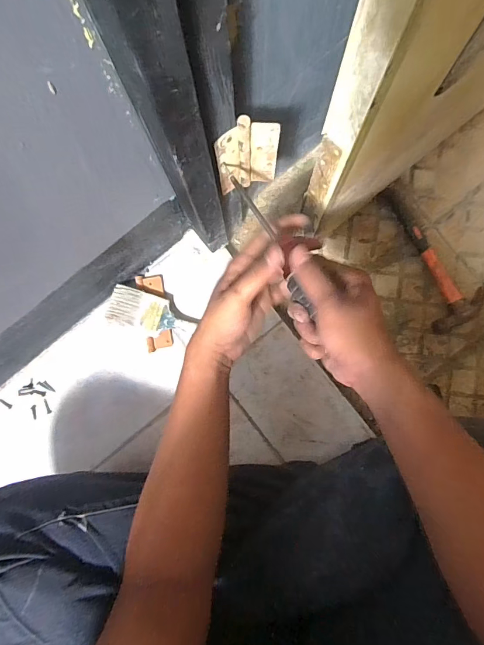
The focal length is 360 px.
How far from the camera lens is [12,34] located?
0.20 m

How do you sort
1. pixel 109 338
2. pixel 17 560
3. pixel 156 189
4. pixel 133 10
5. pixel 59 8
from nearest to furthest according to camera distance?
pixel 133 10, pixel 59 8, pixel 17 560, pixel 156 189, pixel 109 338

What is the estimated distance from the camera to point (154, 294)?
576mm

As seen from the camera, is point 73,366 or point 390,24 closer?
point 390,24

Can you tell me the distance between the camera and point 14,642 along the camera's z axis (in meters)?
0.32

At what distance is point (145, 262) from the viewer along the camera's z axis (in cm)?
57.8

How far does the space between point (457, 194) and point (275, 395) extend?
46.4cm

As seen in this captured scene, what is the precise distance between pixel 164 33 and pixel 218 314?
0.22 m

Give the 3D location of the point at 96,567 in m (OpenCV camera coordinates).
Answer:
(-0.150, 0.251, 0.372)

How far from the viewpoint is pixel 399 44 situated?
0.740 ft

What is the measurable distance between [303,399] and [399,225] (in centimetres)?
33.7

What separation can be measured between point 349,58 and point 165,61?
0.14 m

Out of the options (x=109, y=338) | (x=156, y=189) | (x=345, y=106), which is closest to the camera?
(x=345, y=106)

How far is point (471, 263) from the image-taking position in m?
0.62

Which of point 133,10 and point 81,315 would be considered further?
point 81,315

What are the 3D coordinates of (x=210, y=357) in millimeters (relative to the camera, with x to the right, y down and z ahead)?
(-33, 37, 384)

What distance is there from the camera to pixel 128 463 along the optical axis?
1.848 ft

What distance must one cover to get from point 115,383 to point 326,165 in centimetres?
44.5

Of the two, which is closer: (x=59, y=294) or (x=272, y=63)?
(x=272, y=63)

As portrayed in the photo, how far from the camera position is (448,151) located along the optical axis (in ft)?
2.06

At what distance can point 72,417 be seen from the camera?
0.59m

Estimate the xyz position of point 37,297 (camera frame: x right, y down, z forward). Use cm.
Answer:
(-26.0, -3.2, 46.1)

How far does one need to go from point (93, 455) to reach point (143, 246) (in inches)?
13.24
